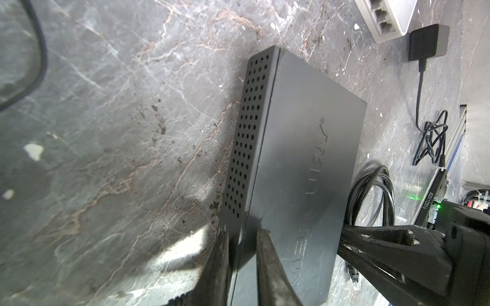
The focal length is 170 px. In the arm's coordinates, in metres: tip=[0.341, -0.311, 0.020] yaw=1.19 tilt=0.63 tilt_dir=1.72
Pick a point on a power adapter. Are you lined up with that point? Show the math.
Power adapter: pixel (429, 38)
Going straight down, the gripper lands at: (242, 244)
Error right in the picture ≈ 0.273 m
Error up in the picture ≈ 0.151 m
Picture right, in the arm's axes = (cos(yaw), sin(yaw)) = (cos(1.19), sin(1.19)) = (0.372, 0.928)
Picture up, in the arm's axes = (-sin(yaw), cos(yaw)) = (-0.928, 0.372)
Move = error right × picture right + error up × picture up = 0.273 × (0.372, 0.928) + 0.151 × (-0.928, 0.372) = (-0.039, 0.310) m
New position = tip + move = (0.341, -0.311) + (-0.039, 0.310) = (0.302, -0.001) m
Length of the move = √((-0.039)² + 0.310²) = 0.312 m
Lined up (within 0.02 m)? 0.312 ≥ 0.02, so no
